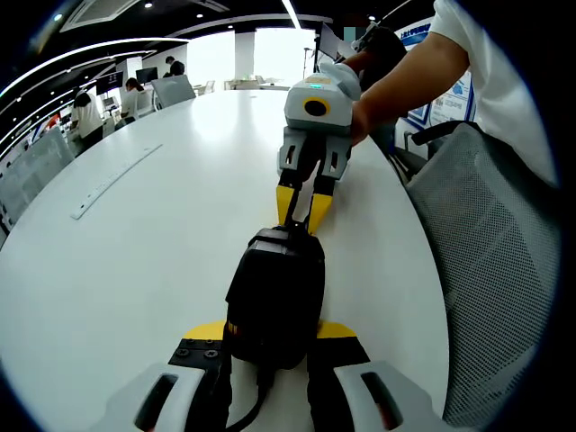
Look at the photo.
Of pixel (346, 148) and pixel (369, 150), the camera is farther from pixel (369, 150).
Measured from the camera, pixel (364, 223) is 231 mm away.
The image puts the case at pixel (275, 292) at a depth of 81 mm.
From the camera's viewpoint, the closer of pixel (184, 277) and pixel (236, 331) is pixel (236, 331).
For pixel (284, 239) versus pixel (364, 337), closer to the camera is pixel (284, 239).
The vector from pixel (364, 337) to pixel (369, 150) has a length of 449 mm.
